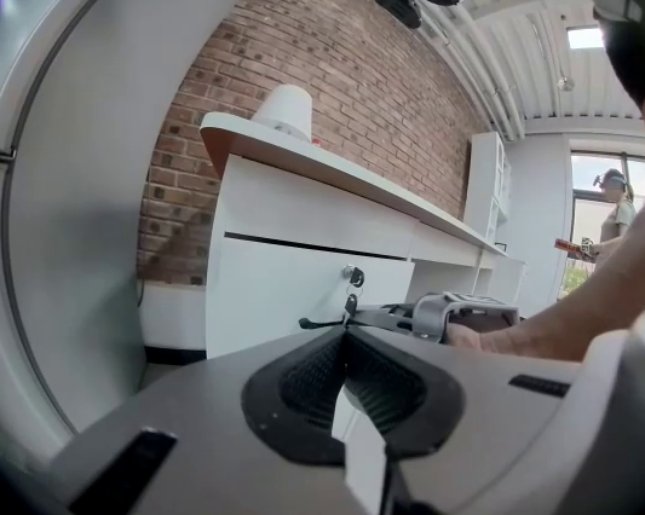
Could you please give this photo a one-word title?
Workspace
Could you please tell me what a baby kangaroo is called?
A joey
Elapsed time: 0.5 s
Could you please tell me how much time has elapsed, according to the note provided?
The elapsed time is 0.5 seconds.
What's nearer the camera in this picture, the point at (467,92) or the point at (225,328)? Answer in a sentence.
Weighing the point at (467,92) against the point at (225,328) for camera distance, the nearer is the point at (225,328).
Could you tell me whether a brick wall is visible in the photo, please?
Yes, there is.
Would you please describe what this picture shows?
A gripper with dark, textured fingers is held near white furniture with a key in its lock, in a room with a brick wall and a person in the background.
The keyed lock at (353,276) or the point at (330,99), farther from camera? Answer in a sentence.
Out of the keyed lock at (353,276) and the point at (330,99), the one further from the camera is the point at (330,99).
